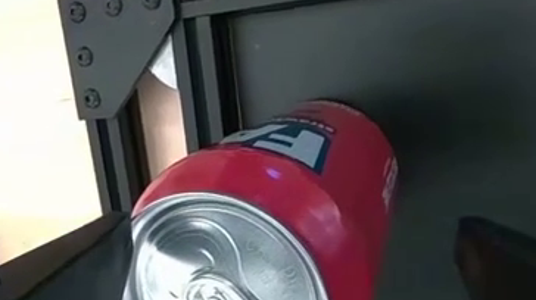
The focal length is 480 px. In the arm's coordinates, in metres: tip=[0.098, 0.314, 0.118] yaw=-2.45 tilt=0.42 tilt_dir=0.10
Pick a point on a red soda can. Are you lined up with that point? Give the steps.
Red soda can: pixel (270, 253)
Where the gripper would land: (296, 239)
Gap right in the image ≈ -0.002 m
Gap up in the image ≈ 0.001 m
Image right, in the arm's axes = (cos(yaw), sin(yaw)) = (cos(-2.45), sin(-2.45)) = (-0.770, -0.638)
Image up, in the arm's axes = (-sin(yaw), cos(yaw)) = (0.638, -0.770)
Move = gap right × image right + gap up × image up = -0.002 × (-0.770, -0.638) + 0.001 × (0.638, -0.770) = (0.002, 0.001) m
Target = tip + move = (0.098, 0.314) + (0.002, 0.001) = (0.100, 0.315) m
Length of the move = √(0.002² + 0.001²) = 0.002 m
Lined up (within 0.02 m)? 0.002 < 0.02, so yes
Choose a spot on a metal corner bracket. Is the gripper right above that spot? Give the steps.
Metal corner bracket: pixel (108, 36)
Where the gripper would land: (296, 239)
Gap right in the image ≈ -0.109 m
Gap up in the image ≈ 0.061 m
Image right, in the arm's axes = (cos(yaw), sin(yaw)) = (cos(-2.45), sin(-2.45)) = (-0.770, -0.638)
Image up, in the arm's axes = (-sin(yaw), cos(yaw)) = (0.638, -0.770)
Move = gap right × image right + gap up × image up = -0.109 × (-0.770, -0.638) + 0.061 × (0.638, -0.770) = (0.123, 0.023) m
Target = tip + move = (0.098, 0.314) + (0.123, 0.023) = (0.221, 0.337) m
Length of the move = √(0.123² + 0.023²) = 0.125 m
Lined up (within 0.02 m)? 0.125 ≥ 0.02, so no
